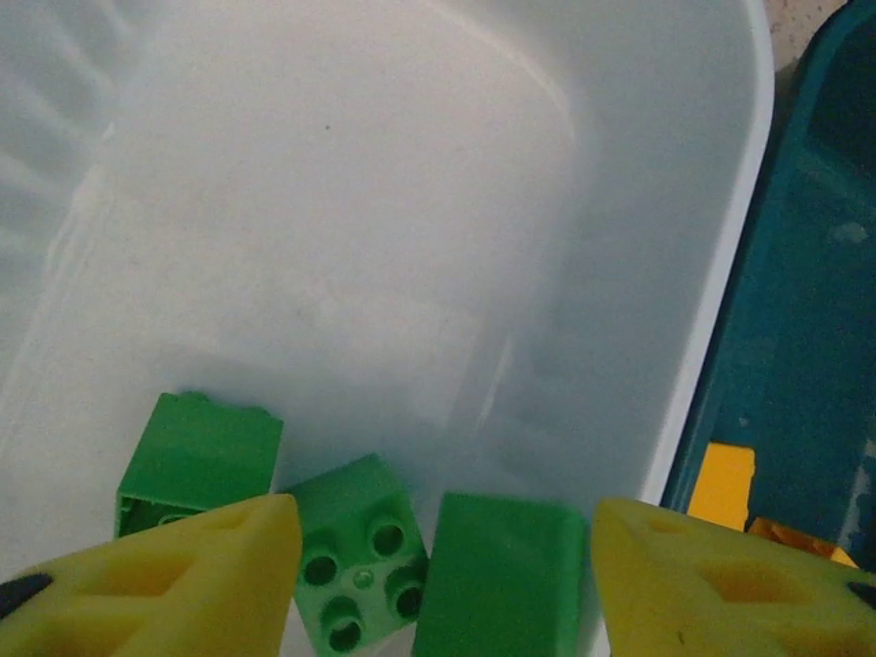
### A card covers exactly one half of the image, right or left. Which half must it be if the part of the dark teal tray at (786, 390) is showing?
Left

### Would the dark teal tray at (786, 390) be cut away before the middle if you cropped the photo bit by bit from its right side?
Yes

